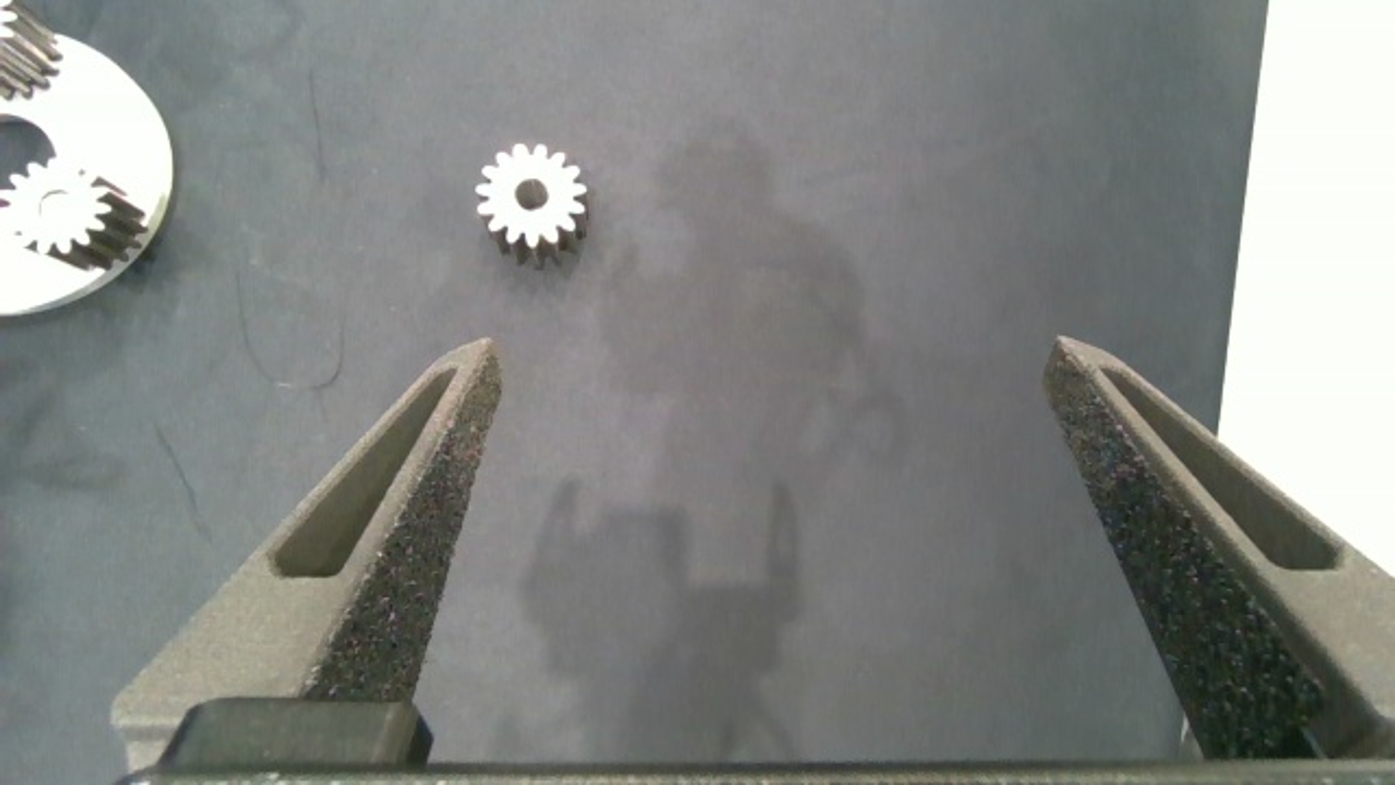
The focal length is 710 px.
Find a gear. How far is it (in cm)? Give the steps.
Location: (535, 210)
Opposite edges: (511, 154), (558, 250)
Size in the image = sqrt((558 - 511)^2 + (250 - 154)^2) = 107 px
Real size: about 5.2 cm
Distance from the camera = focal length * real size / size in the image = 710 * 5.2 / 107 = 34.5 cm
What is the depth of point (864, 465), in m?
0.363
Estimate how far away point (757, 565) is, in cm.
35.0
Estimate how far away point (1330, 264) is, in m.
0.374
